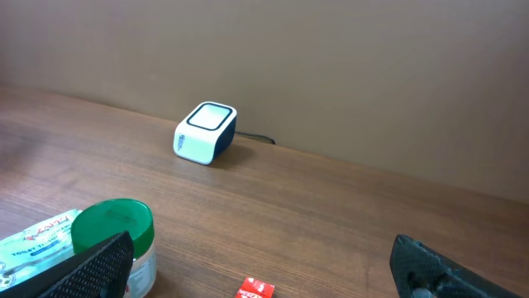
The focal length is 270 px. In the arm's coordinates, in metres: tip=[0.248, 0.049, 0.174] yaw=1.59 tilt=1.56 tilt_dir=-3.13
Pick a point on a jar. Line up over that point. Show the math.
Jar: at (116, 215)
Spot straight below the gripper: below the picture
Error right in the picture ≈ -0.120 m
Error up in the picture ≈ 0.125 m
Picture right, in the arm's axes = (cos(yaw), sin(yaw)) = (cos(1.59), sin(1.59)) = (-0.019, 1.000)
Picture up, in the arm's axes = (-sin(yaw), cos(yaw)) = (-1.000, -0.019)
Move = error right × picture right + error up × picture up = -0.120 × (-0.019, 1.000) + 0.125 × (-1.000, -0.019) = (-0.123, -0.122) m
Goal = tip + move = (0.248, 0.049) + (-0.123, -0.122) = (0.125, -0.073) m
Distance to move = √((-0.123)² + (-0.122)²) = 0.173 m
Lined up already (within 0.02 m)? 0.173 ≥ 0.02, so no
